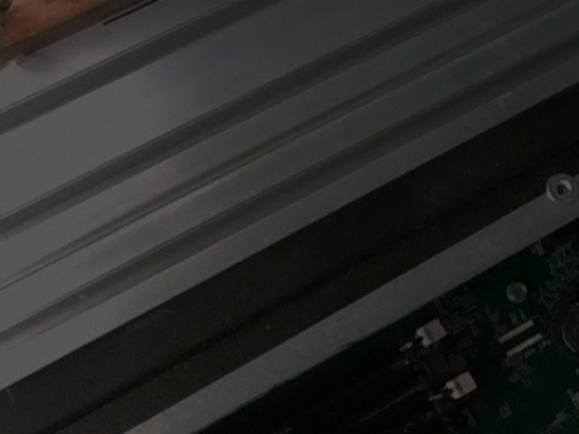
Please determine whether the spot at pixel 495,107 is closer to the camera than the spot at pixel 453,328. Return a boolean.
false
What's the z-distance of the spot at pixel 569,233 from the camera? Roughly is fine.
approx. 26 cm
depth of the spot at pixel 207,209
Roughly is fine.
approx. 28 cm
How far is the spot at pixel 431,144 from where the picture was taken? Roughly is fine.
approx. 29 cm
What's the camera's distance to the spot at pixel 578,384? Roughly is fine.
approx. 24 cm
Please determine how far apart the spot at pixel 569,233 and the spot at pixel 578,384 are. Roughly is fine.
approx. 6 cm
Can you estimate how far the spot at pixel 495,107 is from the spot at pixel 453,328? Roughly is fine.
approx. 10 cm
